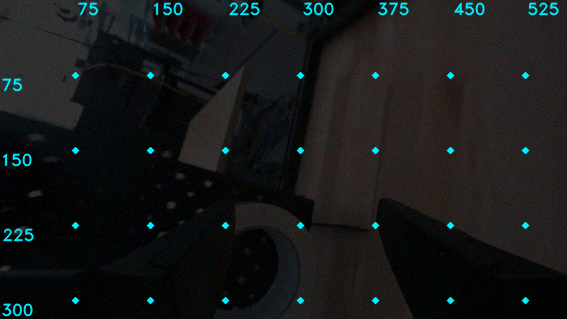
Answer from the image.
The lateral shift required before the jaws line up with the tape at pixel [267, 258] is 1 inch to the left.
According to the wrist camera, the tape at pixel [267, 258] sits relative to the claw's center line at 5 inches down.
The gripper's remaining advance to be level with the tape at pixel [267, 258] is 5 inches.
